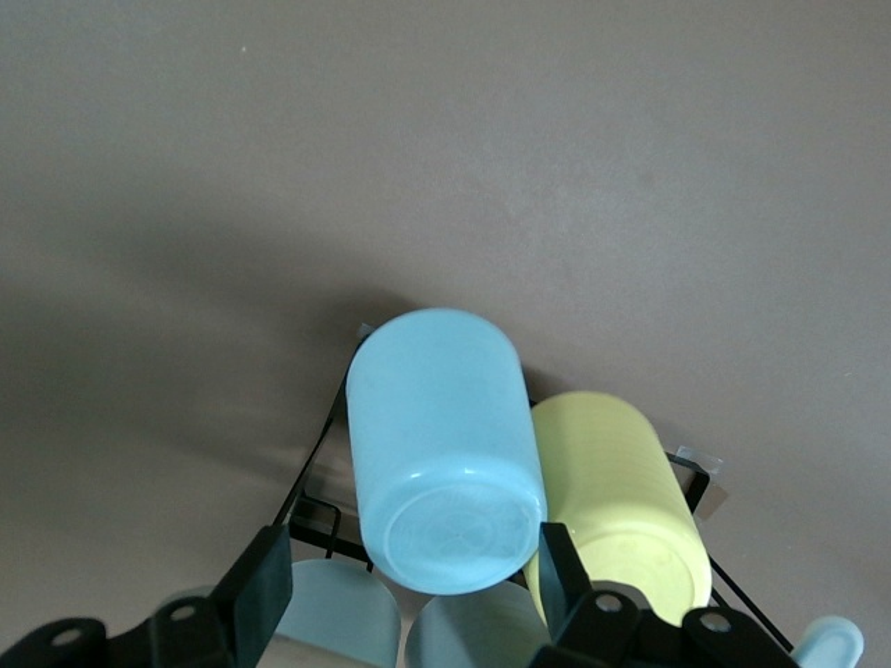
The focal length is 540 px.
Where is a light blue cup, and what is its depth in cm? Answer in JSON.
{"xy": [450, 490], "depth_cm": 16.9}
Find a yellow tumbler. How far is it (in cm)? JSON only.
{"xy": [614, 493], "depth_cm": 16.9}
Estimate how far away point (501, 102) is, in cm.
28.9
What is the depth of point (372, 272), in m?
0.304
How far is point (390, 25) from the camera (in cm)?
27.9
